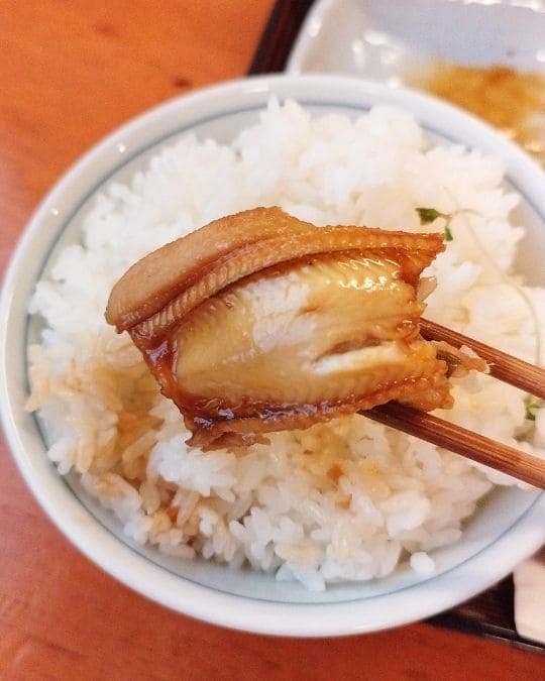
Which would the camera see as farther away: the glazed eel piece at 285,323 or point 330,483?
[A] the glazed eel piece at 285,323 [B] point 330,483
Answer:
[B] point 330,483
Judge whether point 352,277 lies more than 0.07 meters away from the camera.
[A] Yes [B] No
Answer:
[A] Yes
